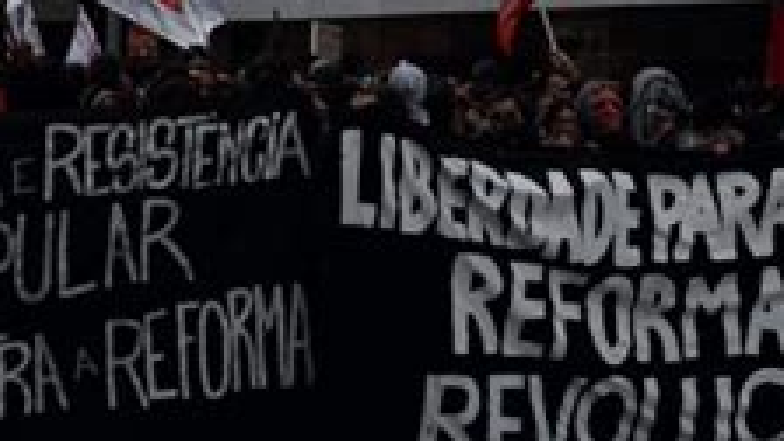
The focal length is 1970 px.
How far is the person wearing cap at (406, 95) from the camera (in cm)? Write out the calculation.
Endpoints: (407, 59), (409, 121)
True span ≈ 36.3 cm
Span in the image = √((409 - 407)² + (121 - 59)²) = 62 px
Distance = focal length × true span / span in the image = 1970 × 36.3 / 62 = 1153.4 cm
